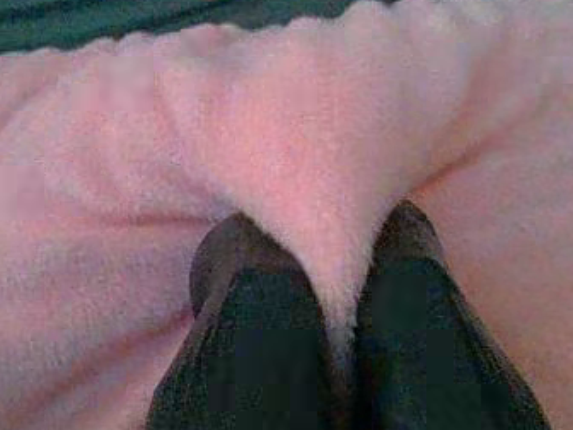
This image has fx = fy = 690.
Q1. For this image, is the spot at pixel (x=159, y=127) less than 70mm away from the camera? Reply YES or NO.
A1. NO

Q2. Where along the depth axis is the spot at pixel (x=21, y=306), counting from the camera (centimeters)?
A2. Its depth is about 9.5cm.

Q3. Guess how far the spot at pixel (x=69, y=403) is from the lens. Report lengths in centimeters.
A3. The depth is 9.1cm.

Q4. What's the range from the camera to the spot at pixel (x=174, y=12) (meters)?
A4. The depth is 0.521m.

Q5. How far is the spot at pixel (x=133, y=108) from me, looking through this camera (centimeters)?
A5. Looks like 11.1cm.

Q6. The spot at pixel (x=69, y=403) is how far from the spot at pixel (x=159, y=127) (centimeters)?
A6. I get 4.2cm.

